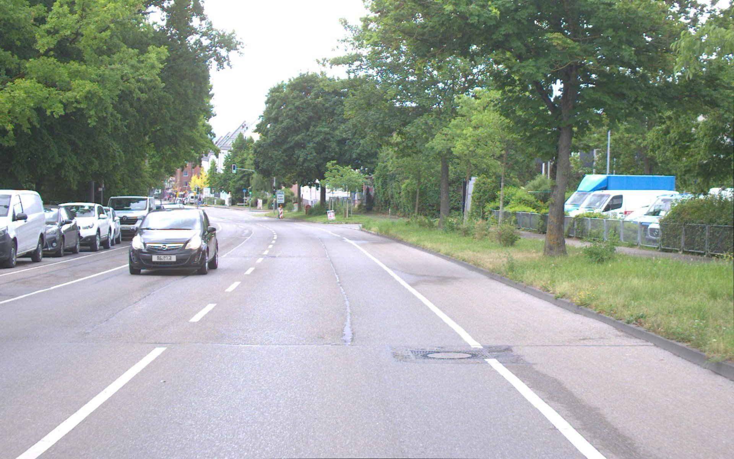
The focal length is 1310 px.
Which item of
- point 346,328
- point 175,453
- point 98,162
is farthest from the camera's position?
point 98,162

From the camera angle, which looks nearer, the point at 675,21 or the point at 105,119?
the point at 675,21

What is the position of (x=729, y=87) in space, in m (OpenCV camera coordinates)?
(8.37, -3.12, 30.04)

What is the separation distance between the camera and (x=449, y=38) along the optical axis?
30.1 m

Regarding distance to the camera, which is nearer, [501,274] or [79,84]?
[501,274]

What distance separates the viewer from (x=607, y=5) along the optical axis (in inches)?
1056

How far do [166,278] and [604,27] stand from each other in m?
10.7

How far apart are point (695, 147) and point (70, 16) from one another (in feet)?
78.6

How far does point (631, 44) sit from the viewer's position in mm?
27536

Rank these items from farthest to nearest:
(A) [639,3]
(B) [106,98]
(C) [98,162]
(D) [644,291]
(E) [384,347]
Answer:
(C) [98,162] > (B) [106,98] > (A) [639,3] > (D) [644,291] > (E) [384,347]

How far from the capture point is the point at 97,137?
5910cm

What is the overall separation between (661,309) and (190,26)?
5726 cm

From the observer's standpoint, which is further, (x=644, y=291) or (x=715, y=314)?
(x=644, y=291)

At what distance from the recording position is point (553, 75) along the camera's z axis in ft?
90.8

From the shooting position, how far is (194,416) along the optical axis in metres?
9.48

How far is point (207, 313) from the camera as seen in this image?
60.4 ft

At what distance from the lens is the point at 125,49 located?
59.6 m

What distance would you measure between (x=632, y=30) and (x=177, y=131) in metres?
46.6

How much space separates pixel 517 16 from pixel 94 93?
24.0 meters

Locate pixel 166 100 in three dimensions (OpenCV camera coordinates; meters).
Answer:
(-9.66, -6.01, 63.88)

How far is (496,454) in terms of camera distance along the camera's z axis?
8.34 m

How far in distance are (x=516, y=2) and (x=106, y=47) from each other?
1144 inches

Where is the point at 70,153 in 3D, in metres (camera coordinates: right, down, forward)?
(-12.03, -2.91, 53.68)
